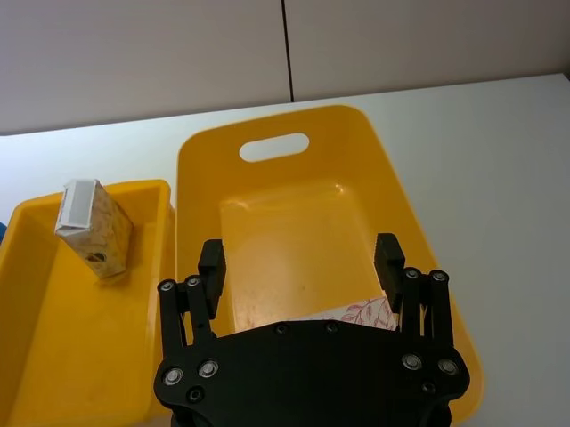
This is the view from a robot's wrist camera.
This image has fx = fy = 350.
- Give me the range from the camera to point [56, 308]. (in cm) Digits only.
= 39.9
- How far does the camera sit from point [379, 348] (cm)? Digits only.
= 11.3
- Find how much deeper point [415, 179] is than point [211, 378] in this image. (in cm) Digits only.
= 37.5
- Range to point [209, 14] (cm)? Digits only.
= 44.0
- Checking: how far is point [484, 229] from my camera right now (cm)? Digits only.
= 43.3
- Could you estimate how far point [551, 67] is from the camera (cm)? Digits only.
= 58.6
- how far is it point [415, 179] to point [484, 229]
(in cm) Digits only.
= 10.9
